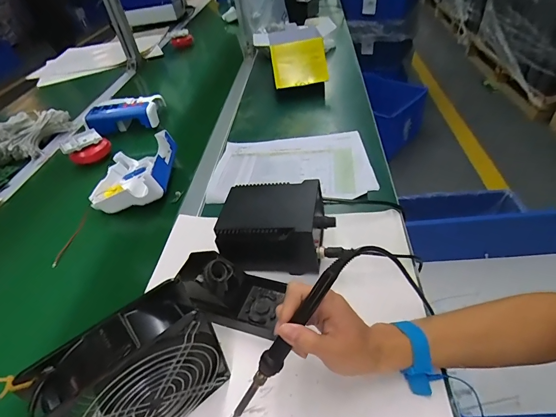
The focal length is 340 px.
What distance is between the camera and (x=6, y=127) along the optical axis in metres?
0.813

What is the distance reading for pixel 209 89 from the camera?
1.790 m

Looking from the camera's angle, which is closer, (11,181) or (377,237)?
(377,237)

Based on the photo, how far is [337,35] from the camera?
1114 millimetres

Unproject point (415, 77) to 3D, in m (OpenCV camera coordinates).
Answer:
(0.984, -0.942, 2.463)

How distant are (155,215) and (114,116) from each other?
1.206 ft

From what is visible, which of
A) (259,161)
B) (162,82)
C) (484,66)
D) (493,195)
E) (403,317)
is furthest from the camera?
(484,66)

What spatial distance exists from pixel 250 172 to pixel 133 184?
0.775ft

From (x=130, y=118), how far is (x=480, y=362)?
2.830ft

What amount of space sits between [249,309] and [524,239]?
2.194 feet

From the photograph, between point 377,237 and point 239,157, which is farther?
point 239,157

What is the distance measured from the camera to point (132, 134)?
0.906 meters

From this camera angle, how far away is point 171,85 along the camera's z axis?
1.803 metres

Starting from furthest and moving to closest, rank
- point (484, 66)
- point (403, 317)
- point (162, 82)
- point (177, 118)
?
1. point (484, 66)
2. point (177, 118)
3. point (162, 82)
4. point (403, 317)

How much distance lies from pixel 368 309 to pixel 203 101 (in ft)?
5.364

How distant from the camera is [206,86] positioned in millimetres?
1774

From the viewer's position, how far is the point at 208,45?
167.8 cm

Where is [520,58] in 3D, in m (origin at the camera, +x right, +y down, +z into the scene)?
(1.097, -0.675, 1.550)

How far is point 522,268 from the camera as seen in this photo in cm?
77.4

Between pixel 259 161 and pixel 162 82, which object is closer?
pixel 259 161

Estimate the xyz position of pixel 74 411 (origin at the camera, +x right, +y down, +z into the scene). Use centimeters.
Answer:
(-15.5, 15.3, 26.0)

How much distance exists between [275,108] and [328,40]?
0.396m

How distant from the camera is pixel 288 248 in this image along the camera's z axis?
1.529ft
